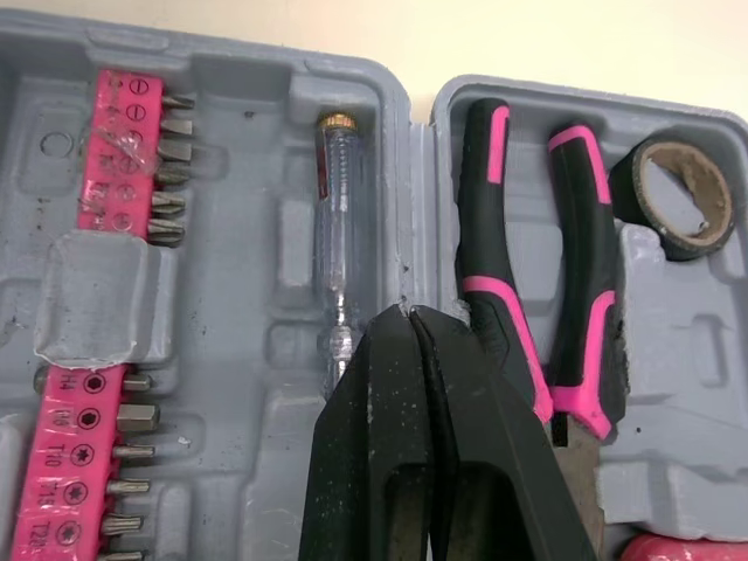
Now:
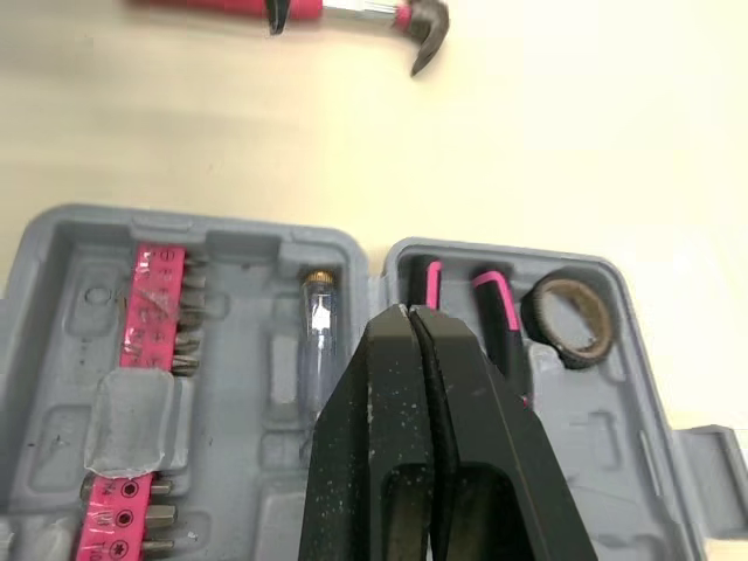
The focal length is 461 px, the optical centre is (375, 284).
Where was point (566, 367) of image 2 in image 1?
[667, 258]
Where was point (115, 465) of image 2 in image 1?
[75, 354]
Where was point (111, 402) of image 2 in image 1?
[67, 274]
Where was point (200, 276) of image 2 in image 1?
[185, 119]
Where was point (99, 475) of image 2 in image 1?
[53, 364]
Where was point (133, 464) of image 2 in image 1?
[99, 353]
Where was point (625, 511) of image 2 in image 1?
[731, 438]
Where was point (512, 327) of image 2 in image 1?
[602, 200]
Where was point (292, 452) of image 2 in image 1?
[308, 348]
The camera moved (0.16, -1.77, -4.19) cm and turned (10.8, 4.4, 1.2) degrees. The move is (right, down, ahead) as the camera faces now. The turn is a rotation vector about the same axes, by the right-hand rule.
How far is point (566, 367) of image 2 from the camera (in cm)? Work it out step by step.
Match in image 1: (667, 258)
Lens distortion: small
Without the rotation = (667, 258) rotated by (-10.8, -4.4, -1.2) degrees = (621, 339)
Disparity in x = 621 − 566 = 55 px
Pixels from centre = 621 − 375 = 246 px
Depth = (focal length × move right − pixels from centre × move ahead) / disparity = (461 × 0.16 − 246 × (-4.19)) / 55 = (73.76 − (-1030.74)) / 55 = 1104.5 / 55 = 20.1 cm
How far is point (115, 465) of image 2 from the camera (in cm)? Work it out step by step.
Match in image 1: (75, 354)
Lens distortion: small
Without the rotation = (75, 354) rotated by (-10.8, -4.4, -1.2) degrees = (7, 461)
Disparity in x = 7 − 115 = -108 px
Pixels from centre = 7 − 375 = -368 px
Depth = (focal length × move right − pixels from centre × move ahead) / disparity = (461 × 0.16 − (-368) × (-4.19)) / (-108) = (73.76 − 1541.92) / (-108) = -1468.16 / (-108) = 13.6 cm
